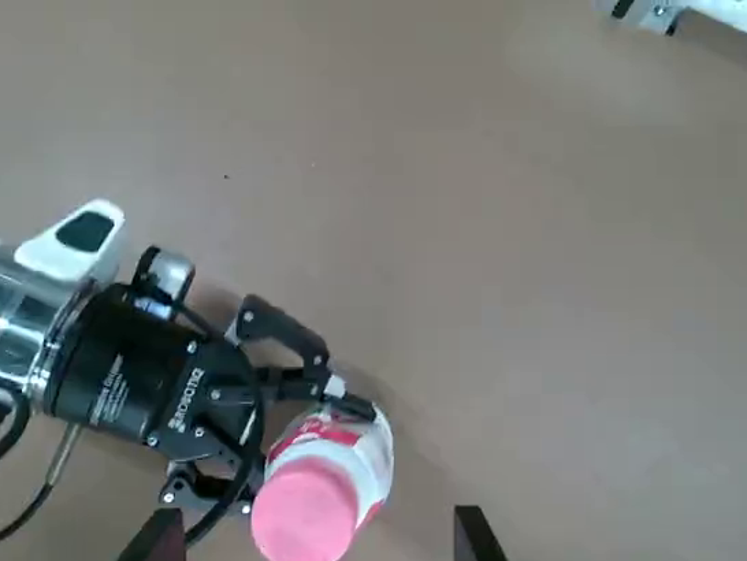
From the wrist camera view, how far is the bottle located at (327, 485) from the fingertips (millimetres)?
71 millimeters
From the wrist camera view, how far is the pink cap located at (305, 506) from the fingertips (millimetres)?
73 millimeters
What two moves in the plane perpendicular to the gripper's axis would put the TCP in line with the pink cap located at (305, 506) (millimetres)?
left 11 millimeters; down 28 millimeters
